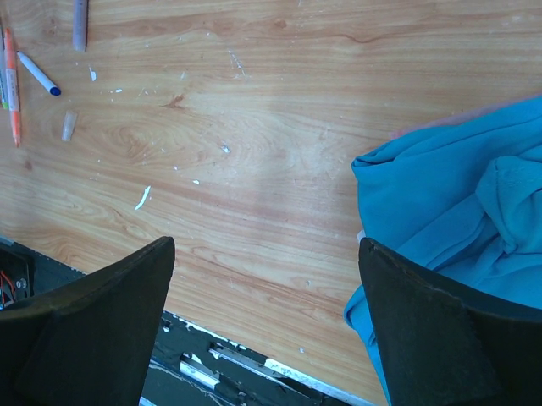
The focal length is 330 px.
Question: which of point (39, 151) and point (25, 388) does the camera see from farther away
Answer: point (39, 151)

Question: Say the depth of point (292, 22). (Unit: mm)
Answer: around 225mm

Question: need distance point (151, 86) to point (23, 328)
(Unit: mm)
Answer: around 275mm

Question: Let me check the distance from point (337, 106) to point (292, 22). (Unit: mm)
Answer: around 67mm

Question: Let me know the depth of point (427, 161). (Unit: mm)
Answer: around 164mm

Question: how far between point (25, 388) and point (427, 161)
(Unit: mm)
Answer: around 171mm

